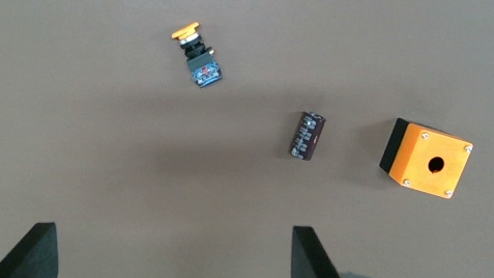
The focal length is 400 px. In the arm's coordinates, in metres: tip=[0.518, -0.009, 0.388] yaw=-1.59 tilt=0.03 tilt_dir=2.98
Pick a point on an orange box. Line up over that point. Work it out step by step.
Orange box: pixel (424, 158)
Going straight down, the gripper lands at: (195, 91)
Offset right in the picture ~ 0.289 m
Offset up in the picture ~ -0.078 m
Picture right, in the arm's axes = (cos(yaw), sin(yaw)) = (cos(-1.59), sin(-1.59)) = (-0.019, -1.000)
Picture up, in the arm's axes = (-sin(yaw), cos(yaw)) = (1.000, -0.019)
Move = offset right * picture right + offset up * picture up = 0.289 * (-0.019, -1.000) + (-0.078) * (1.000, -0.019) = (-0.083, -0.288) m
New position = tip + move = (0.518, -0.009) + (-0.083, -0.288) = (0.435, -0.297) m
Distance to move = sqrt((-0.083)**2 + (-0.288)**2) = 0.300 m
Lined up to begin with (within 0.02 m)? 0.300 >= 0.02, so no
